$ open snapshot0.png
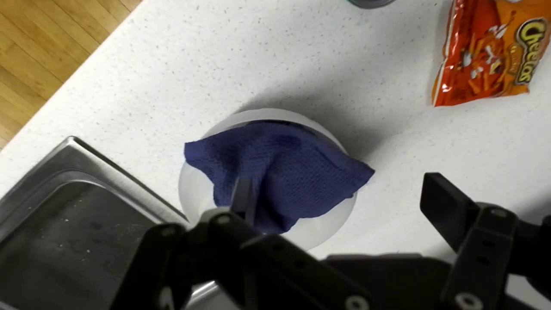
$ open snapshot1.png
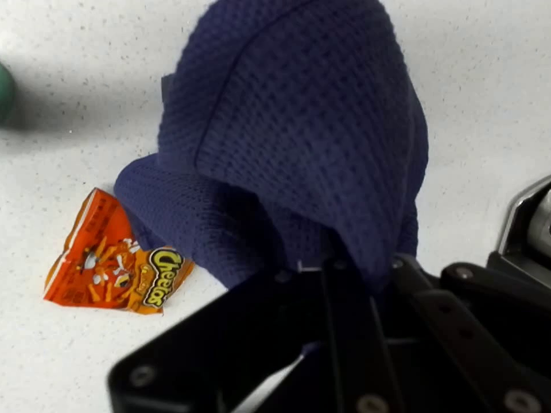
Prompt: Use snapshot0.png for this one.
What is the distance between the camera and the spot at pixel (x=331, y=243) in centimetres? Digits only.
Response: 50.6

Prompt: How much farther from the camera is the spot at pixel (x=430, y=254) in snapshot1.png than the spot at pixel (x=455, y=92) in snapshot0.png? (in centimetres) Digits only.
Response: 18.2

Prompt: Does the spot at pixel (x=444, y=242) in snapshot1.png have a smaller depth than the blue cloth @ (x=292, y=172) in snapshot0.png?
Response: No

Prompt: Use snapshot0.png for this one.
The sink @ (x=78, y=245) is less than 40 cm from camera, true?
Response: No

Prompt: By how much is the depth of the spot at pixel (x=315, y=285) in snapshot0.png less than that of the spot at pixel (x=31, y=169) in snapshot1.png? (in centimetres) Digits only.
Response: 25.9

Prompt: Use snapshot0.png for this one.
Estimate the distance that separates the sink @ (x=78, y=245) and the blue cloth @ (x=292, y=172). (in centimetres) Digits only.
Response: 38.4

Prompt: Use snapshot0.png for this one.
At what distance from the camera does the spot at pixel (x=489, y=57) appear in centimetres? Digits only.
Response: 33.3

